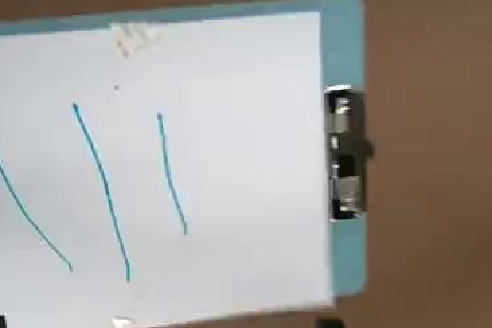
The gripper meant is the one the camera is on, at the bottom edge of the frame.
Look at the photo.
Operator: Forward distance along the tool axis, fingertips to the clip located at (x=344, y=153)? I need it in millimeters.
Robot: Roughly 228 mm
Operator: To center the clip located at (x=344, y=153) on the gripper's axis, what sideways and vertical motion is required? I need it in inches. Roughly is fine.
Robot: Right by 5 in; up by 1 in
